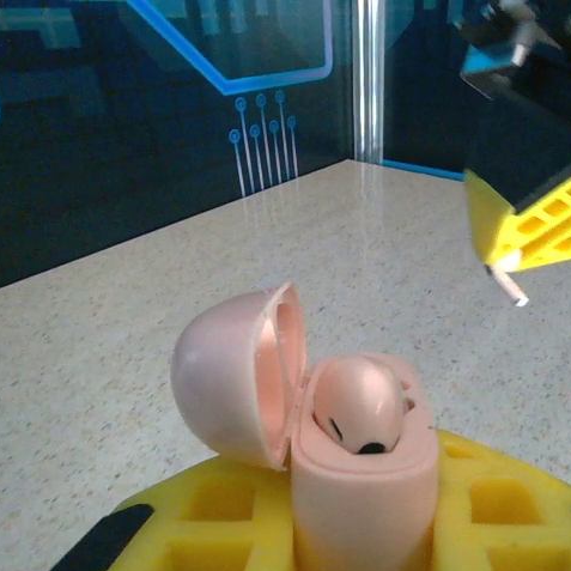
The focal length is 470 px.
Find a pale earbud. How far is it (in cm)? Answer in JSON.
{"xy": [360, 407], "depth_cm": 6.0}
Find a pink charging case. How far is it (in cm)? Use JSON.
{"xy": [243, 383], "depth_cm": 5.9}
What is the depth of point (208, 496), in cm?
6.8
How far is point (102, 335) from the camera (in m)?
0.387
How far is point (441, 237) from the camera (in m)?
0.541
